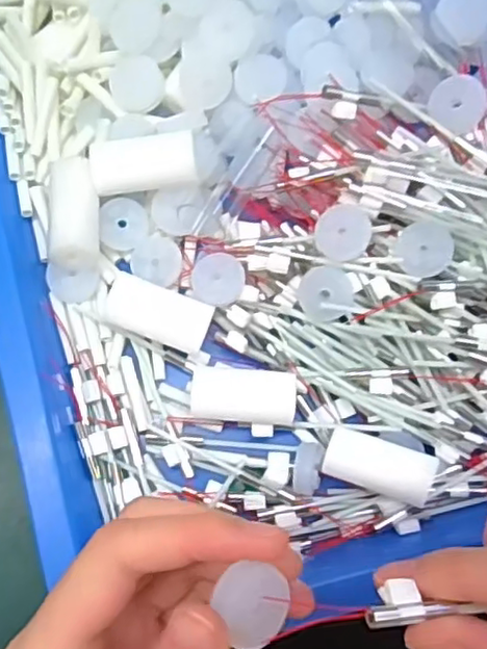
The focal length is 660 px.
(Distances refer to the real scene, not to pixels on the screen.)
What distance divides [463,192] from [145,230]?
0.124 metres

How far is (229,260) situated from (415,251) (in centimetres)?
7.1

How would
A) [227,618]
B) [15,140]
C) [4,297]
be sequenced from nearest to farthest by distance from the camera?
[227,618]
[4,297]
[15,140]

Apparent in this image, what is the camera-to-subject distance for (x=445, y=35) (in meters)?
0.283

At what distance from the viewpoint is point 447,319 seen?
0.877 ft

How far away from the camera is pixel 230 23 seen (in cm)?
27.3

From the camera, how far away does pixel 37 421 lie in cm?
23.3

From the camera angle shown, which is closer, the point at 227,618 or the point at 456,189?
the point at 227,618

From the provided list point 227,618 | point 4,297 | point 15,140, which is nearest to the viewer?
point 227,618

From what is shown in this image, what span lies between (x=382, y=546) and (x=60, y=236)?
0.172 meters

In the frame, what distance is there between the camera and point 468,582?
6.22 inches

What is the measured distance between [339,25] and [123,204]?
11.7 centimetres

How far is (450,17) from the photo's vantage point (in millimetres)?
282

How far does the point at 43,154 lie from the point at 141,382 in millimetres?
100

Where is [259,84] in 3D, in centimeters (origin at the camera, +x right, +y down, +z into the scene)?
(0.5, -9.6, 28.5)

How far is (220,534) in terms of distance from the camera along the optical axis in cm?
15.2

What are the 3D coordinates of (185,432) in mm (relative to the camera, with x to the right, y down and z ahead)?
(-24, 45, 264)

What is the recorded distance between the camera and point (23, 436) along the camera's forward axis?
230mm

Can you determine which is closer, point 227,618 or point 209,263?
point 227,618

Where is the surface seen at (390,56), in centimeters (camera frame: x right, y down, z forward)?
(5.9, -10.6, 28.8)

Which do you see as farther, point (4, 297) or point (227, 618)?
point (4, 297)

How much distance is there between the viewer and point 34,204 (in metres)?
0.268

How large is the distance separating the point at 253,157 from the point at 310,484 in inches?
5.35
